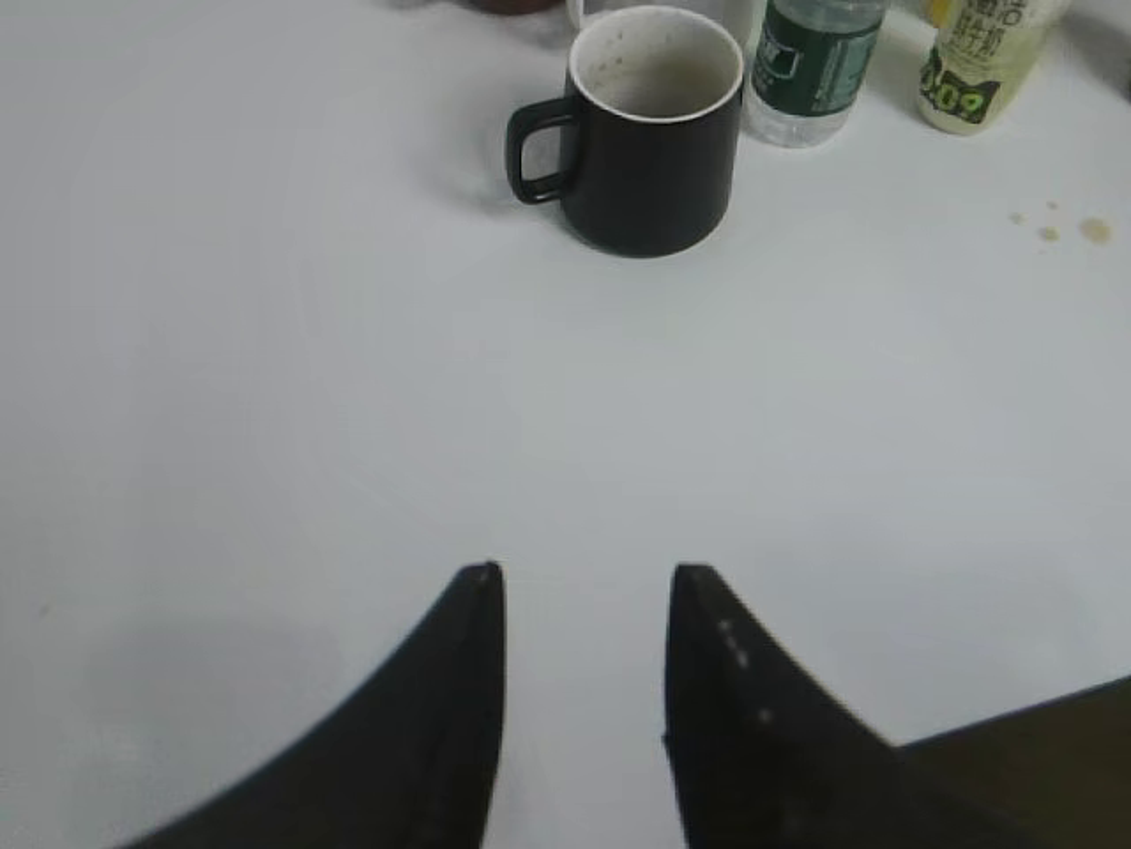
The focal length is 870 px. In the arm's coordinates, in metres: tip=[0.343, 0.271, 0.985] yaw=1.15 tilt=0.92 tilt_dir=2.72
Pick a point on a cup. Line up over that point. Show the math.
Cup: at (614, 163)
Spot straight below the gripper: (567, 827)
Offset right in the image ≈ 0.018 m
Offset up in the image ≈ 0.271 m
Image right, in the arm's axes = (cos(yaw), sin(yaw)) = (cos(1.15), sin(1.15)) = (0.408, 0.913)
Image up, in the arm's axes = (-sin(yaw), cos(yaw)) = (-0.913, 0.408)
Move = offset right · image right + offset up · image up = 0.018 · (0.408, 0.913) + 0.271 · (-0.913, 0.408) = (-0.240, 0.127) m
New position = tip + move = (0.343, 0.271) + (-0.240, 0.127) = (0.103, 0.398) m
Distance to move = √((-0.240)² + 0.127²) = 0.272 m
Already lined up (within 0.02 m)? 0.272 ≥ 0.02, so no
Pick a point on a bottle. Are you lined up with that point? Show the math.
Bottle: at (815, 45)
Spot straight below the gripper: (567, 827)
Offset right in the image ≈ 0.118 m
Offset up in the image ≈ 0.342 m
Image right, in the arm's axes = (cos(yaw), sin(yaw)) = (cos(1.15), sin(1.15)) = (0.408, 0.913)
Image up, in the arm's axes = (-sin(yaw), cos(yaw)) = (-0.913, 0.408)
Move = offset right · image right + offset up · image up = 0.118 · (0.408, 0.913) + 0.342 · (-0.913, 0.408) = (-0.264, 0.247) m
New position = tip + move = (0.343, 0.271) + (-0.264, 0.247) = (0.079, 0.518) m
Distance to move = √((-0.264)² + 0.247²) = 0.362 m
Lined up (within 0.02 m)? 0.362 ≥ 0.02, so no
